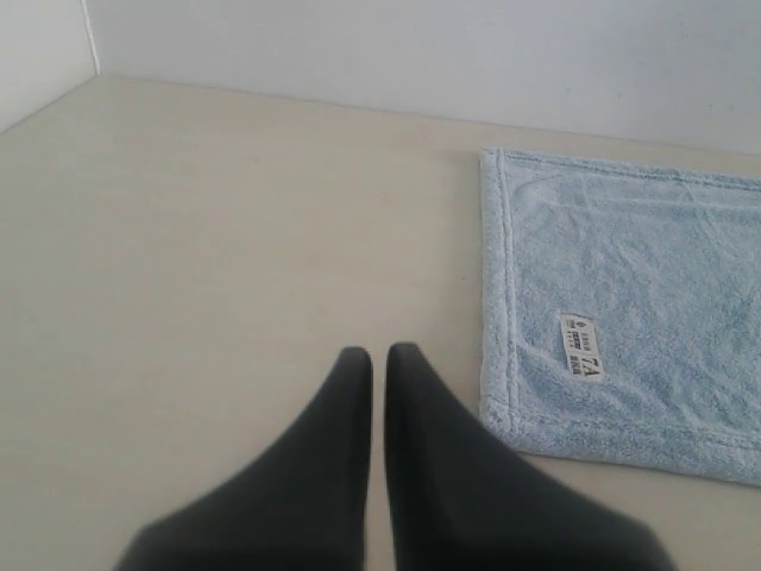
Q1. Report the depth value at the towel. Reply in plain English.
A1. That's 44.8 cm.

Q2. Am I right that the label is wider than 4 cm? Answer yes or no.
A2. no

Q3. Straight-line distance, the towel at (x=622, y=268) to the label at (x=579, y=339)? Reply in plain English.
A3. Looks like 9.8 cm.

